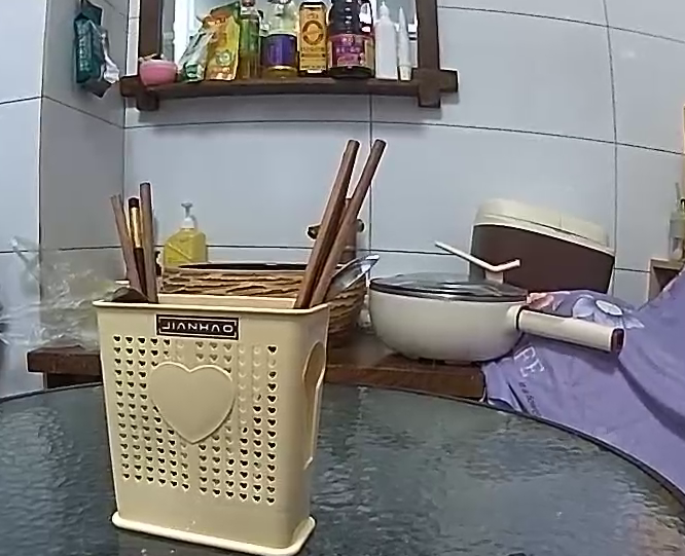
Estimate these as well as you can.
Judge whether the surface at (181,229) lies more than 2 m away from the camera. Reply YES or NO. NO
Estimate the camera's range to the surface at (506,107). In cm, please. 142.9 cm
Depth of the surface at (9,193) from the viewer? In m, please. 1.087 m
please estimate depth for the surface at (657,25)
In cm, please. 139.0 cm
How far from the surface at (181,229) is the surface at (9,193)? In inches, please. 16.9 in
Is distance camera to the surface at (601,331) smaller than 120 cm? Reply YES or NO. YES
